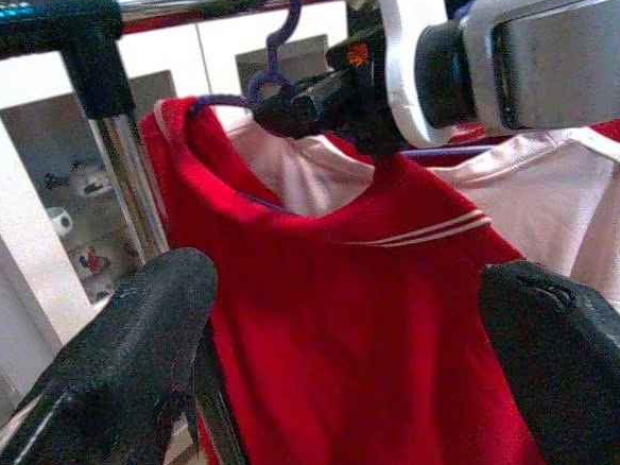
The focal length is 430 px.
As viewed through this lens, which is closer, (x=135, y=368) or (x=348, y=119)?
(x=135, y=368)

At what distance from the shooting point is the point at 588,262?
13.76 inches

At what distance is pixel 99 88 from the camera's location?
18.2 cm

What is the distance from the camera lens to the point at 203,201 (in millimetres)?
297

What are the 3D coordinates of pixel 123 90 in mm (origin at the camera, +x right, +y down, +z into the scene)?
(-81, -62, 187)

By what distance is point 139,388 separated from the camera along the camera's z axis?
0.208 feet

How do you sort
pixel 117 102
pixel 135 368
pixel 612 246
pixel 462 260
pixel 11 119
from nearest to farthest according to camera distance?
pixel 135 368 → pixel 117 102 → pixel 462 260 → pixel 612 246 → pixel 11 119

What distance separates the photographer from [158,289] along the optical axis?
0.075 meters

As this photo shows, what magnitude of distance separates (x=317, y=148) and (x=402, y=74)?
0.144 metres

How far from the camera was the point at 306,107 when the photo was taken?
0.654 ft

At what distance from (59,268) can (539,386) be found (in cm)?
67.6

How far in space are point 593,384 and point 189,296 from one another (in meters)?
0.070

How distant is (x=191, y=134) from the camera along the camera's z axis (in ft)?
1.010

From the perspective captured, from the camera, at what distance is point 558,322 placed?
0.238ft

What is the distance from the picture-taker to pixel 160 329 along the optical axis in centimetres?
7.0

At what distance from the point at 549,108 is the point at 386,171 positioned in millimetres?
117

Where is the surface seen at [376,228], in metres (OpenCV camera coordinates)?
(0.043, -0.002, 0.283)

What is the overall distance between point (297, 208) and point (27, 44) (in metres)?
0.209

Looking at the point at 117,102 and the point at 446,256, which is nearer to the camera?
the point at 117,102

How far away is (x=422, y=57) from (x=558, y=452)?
6.20 inches

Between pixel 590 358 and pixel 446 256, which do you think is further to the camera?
pixel 446 256

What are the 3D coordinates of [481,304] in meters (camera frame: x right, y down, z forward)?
(0.039, 0.016, 0.098)

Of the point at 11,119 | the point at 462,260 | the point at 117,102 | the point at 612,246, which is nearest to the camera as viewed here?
the point at 117,102
